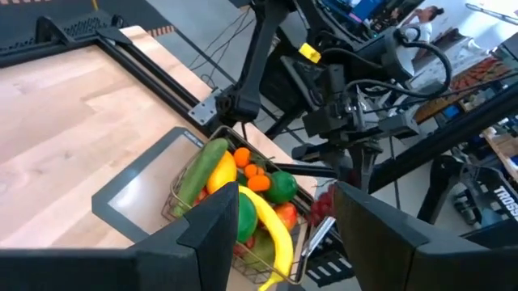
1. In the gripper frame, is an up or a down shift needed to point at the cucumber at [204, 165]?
Down
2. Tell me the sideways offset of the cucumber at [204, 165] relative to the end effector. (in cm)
11.3 centimetres to the left
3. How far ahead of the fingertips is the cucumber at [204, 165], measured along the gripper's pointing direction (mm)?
Roughly 333 millimetres
